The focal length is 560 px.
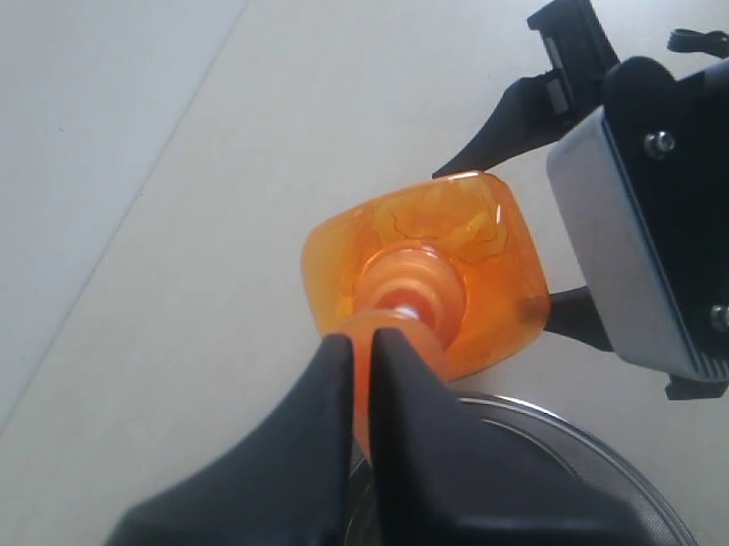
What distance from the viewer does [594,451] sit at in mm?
318

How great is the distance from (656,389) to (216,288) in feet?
0.948

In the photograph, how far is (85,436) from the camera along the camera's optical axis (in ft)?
1.205

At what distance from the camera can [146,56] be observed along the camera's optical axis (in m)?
0.472

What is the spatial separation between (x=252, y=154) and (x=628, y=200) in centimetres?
35.3

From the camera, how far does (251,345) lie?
37.6cm

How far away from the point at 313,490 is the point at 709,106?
0.148 m

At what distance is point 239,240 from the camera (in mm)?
415

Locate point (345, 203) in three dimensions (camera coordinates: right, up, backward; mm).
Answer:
(-12, 34, -422)

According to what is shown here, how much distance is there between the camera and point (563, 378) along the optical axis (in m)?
0.344

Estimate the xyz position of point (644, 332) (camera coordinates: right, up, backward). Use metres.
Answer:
(0.076, -0.023, -0.151)

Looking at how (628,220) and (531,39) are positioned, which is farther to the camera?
(531,39)

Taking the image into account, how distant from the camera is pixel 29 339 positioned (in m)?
0.404

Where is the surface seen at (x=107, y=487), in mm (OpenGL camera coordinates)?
(-158, -149, -351)

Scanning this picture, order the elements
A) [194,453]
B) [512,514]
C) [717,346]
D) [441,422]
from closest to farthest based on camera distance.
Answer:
[512,514]
[441,422]
[717,346]
[194,453]

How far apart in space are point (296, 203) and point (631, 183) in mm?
306

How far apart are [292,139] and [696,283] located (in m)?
0.360

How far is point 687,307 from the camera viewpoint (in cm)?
14.2

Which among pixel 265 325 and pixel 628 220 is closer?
pixel 628 220

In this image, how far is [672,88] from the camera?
151 millimetres

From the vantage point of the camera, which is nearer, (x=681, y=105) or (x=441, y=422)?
(x=441, y=422)

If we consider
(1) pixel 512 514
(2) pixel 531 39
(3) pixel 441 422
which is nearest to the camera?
(1) pixel 512 514

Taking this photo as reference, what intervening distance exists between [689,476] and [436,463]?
0.314 m
